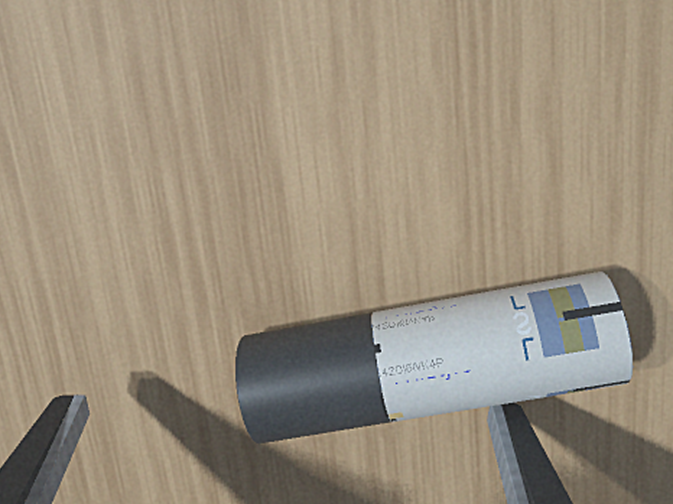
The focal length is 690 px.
Operator: I want to know how far the battery at (433, 358) is from the camera. I need it in cm. A rough figure will do.
Robot: 12
Operator: The point at (410, 104) — depth? I need it in cm. A rough figure will do.
Robot: 13
Operator: Is the point at (68, 88) in excess of 17 centimeters from the lens? Write 1 for yes and 0 for no.
Robot: 0
Operator: does the point at (106, 61) exceed 8.1 centimeters in distance from the camera
Write 1 for yes and 0 for no.
Robot: 1
Operator: How far apart, point to point, are the point at (189, 412) and the battery at (433, 358)? I need it in cm. A rough figure will do.
Robot: 6
Operator: Find the distance between the point at (628, 311) and the camera. I need it in cm. A rough figure will do.
Robot: 14
Operator: What depth would a depth sensor at the camera report for the point at (189, 412)? I need it in cm. A rough figure will do.
Robot: 15
Operator: From this vantage point, how far off is the point at (348, 202)? I need it in cm. A rough figure will do.
Robot: 13
